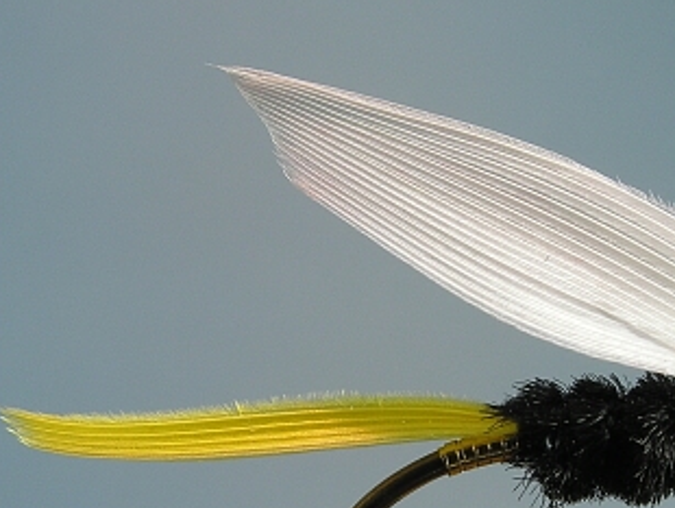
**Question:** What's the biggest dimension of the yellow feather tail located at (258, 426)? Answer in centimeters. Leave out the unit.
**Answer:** 1.8

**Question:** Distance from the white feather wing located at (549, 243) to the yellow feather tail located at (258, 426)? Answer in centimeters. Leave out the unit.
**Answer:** 1.2

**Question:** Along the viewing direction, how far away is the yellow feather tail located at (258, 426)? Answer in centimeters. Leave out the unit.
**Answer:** 4.1

